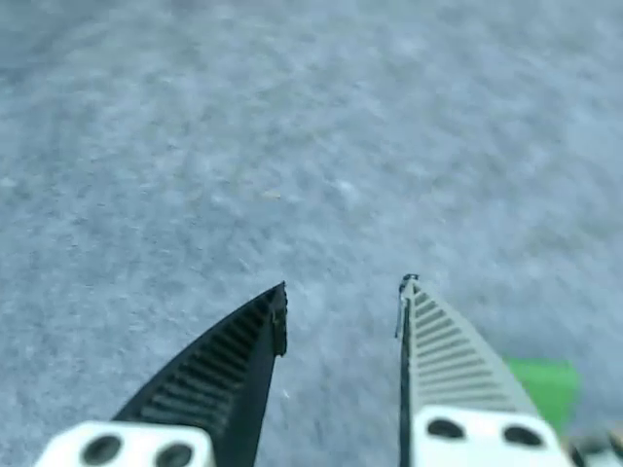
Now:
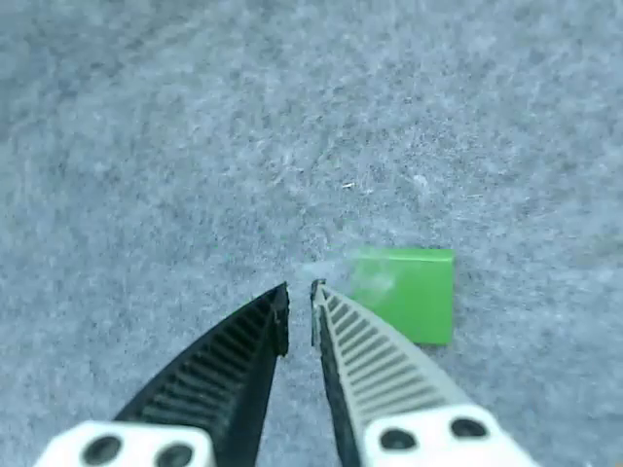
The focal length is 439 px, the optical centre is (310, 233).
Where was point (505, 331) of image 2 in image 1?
hidden
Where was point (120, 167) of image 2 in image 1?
[29, 183]
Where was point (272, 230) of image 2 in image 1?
[197, 242]
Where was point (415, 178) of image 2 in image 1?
[342, 185]
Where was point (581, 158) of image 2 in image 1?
[507, 159]
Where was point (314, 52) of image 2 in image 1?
[235, 54]
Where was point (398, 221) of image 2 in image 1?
[326, 229]
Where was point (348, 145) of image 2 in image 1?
[272, 152]
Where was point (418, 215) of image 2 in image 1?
[345, 223]
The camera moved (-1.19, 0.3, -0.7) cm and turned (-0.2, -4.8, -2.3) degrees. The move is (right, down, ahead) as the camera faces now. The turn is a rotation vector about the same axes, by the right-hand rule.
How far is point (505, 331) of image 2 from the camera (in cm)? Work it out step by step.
Same point in image 1: hidden, so can't triangulate
Depth by eye ~ 15.9 cm
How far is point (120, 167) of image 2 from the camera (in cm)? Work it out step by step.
Same point in image 1: (29, 183)
Lens distortion: small
Corrected for the turn = (29, 183) rotated by (0.2, 4.8, 2.3) degrees = (80, 174)
Parallax in x = 80 - 120 = -40 px
Pixels from centre = 80 - 310 = -230 px
Depth = (focal length * move right - pixels from centre * move ahead) / parallax = (439 * (-1.19) - (-230) * (-0.7)) / (-40) = (-522.41 - 161) / (-40) = -683.41 / (-40) = 17.1 cm
